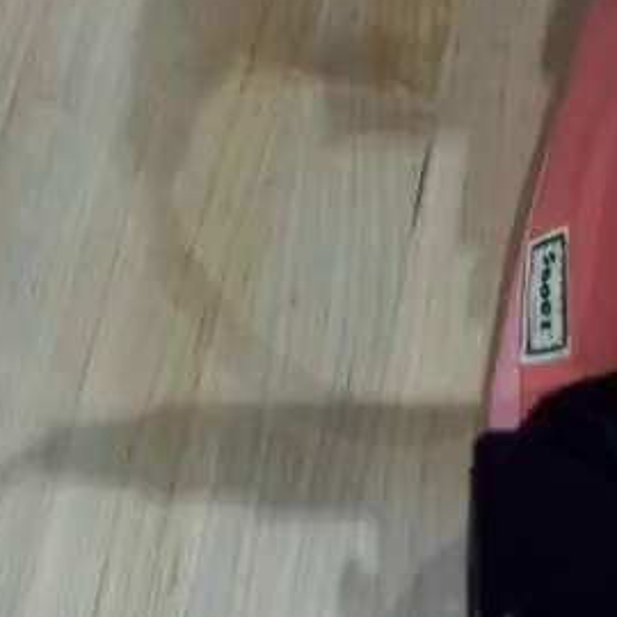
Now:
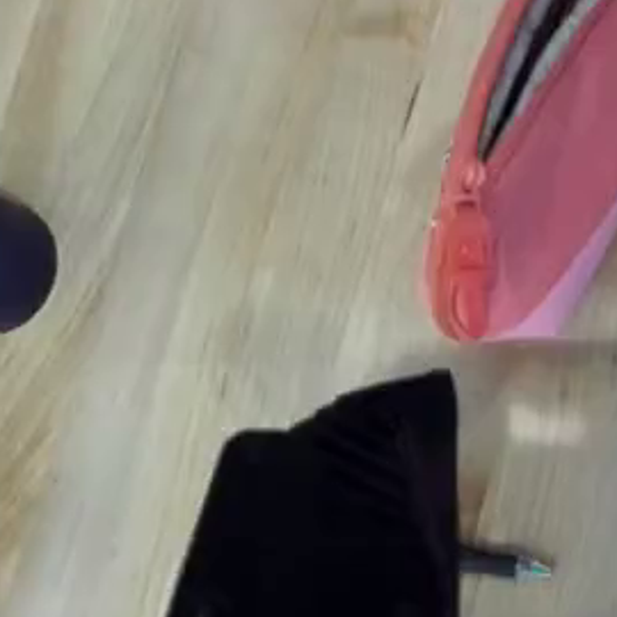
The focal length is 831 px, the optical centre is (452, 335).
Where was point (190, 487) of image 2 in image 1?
out of view
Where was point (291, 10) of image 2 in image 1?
[210, 35]
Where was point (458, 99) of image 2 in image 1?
[493, 170]
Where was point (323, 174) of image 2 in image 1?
[289, 292]
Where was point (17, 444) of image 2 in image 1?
out of view
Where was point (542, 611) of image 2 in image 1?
out of view
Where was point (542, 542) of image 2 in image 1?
out of view
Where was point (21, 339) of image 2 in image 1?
out of view
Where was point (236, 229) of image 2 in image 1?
[142, 391]
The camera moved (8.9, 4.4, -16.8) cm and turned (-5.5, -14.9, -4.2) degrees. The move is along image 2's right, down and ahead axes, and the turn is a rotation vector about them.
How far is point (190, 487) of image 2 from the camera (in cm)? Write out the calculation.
Match in image 1: out of view, so can't triangulate
Depth by eye: about 43.1 cm
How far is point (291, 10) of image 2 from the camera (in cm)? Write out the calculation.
Match in image 1: (210, 35)
Lens distortion: small
Without the rotation = (210, 35) rotated by (5.5, 14.9, 4.2) degrees = (453, -55)
Parallax in x = 453 - 291 = 162 px
Pixels from centre = 453 - 452 = 1 px
Depth = (focal length * move right - pixels from centre * move ahead) / parallax = (831 * 8.9 - 1 * (-16.8)) / 162 = (7395.9 - (-16.8)) / 162 = 7412.7 / 162 = 45.8 cm
